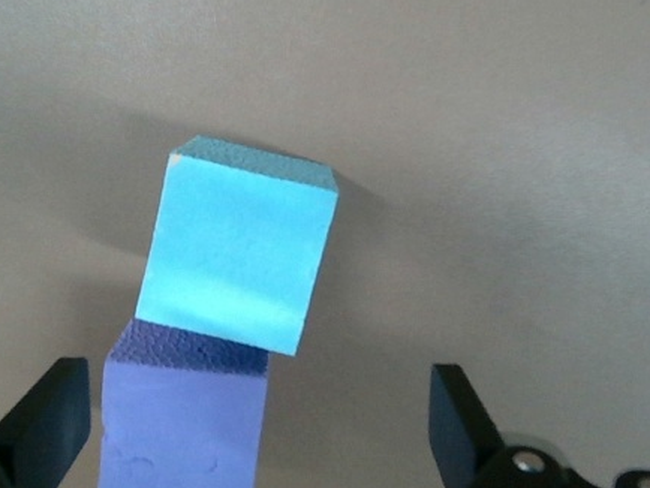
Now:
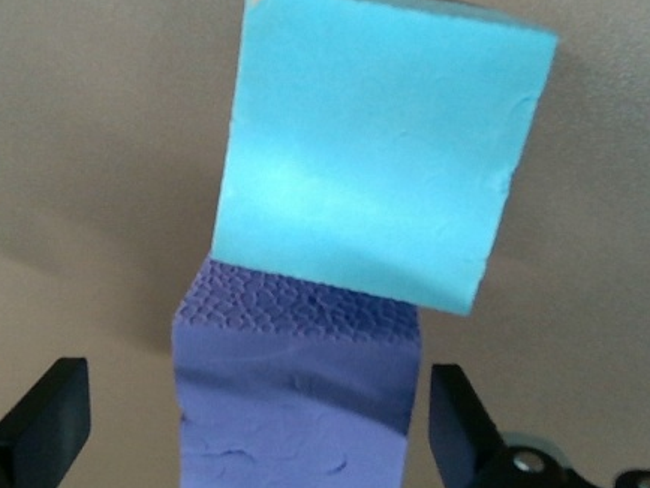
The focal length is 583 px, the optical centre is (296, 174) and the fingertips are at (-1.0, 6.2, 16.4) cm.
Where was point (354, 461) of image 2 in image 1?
[222, 463]
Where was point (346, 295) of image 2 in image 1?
[221, 346]
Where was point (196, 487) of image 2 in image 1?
out of view
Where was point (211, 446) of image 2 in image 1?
[124, 455]
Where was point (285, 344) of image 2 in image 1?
[180, 376]
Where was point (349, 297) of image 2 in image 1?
[223, 347]
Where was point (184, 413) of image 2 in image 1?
[106, 429]
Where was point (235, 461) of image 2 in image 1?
[140, 466]
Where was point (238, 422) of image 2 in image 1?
[145, 435]
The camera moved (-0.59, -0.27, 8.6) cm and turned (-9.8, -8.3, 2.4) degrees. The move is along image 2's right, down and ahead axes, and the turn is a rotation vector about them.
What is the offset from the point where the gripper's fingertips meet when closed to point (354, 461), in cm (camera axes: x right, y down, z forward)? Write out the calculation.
Same point in image 1: (222, 463)
Lens distortion: small
Without the rotation = (222, 463) rotated by (9.8, 8.3, -2.4) degrees = (318, 347)
Shift in y = 347 − 461 = -114 px
Pixels from centre = 347 − 174 = 173 px
Depth = (focal length × move down − pixels from centre × move ahead) ÷ shift = (583 × (-0.27) − 173 × 8.6) ÷ (-114) = (-157.41 − 1487.8) ÷ (-114) = -1645.21 ÷ (-114) = 14.4 cm
Right of the camera = (x − centre x) × depth ÷ focal length = (354 − 296) × 14.4 ÷ 583 = 1.4 cm
Down from the camera = (y − centre y) × depth ÷ focal length = (461 − 174) × 14.4 ÷ 583 = 7.1 cm
From the fingertips = (right, down, depth) − fingertips = (1.4, 7.1, 14.4) − (-1.0, 6.2, 16.4) = (2.4, 0.9, -2.0) cm
Is that point where the fingertips would close? maybe
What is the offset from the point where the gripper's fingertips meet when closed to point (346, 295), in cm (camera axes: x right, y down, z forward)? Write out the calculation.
Same point in image 1: (221, 346)
Lens distortion: small
Without the rotation = (221, 346) rotated by (9.8, 8.3, -2.4) degrees = (312, 242)
Shift in y = 242 − 295 = -53 px
Pixels from centre = 242 − 174 = 68 px
Depth = (focal length × move down − pixels from centre × move ahead) ÷ shift = (583 × (-0.27) − 68 × 8.6) ÷ (-53) = (-157.41 − 584.8) ÷ (-53) = -742.21 ÷ (-53) = 14.0 cm
Right of the camera = (x − centre x) × depth ÷ focal length = (346 − 296) × 14.0 ÷ 583 = 1.2 cm
Down from the camera = (y − centre y) × depth ÷ focal length = (295 − 174) × 14.0 ÷ 583 = 2.9 cm
From the fingertips = (right, down, depth) − fingertips = (1.2, 2.9, 14.0) − (-1.0, 6.2, 16.4) = (2.2, -3.3, -2.4) cm
Is that point where the fingertips would close? no
